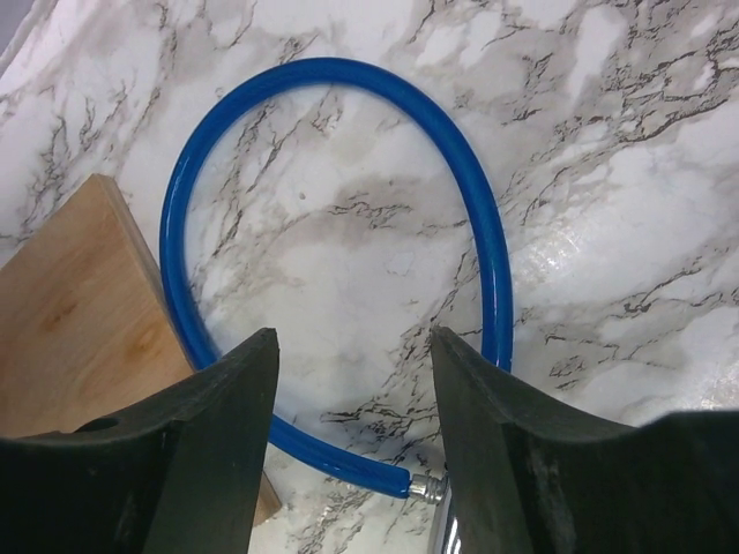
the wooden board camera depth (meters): 0.27
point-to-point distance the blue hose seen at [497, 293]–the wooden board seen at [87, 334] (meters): 0.24
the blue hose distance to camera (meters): 0.19
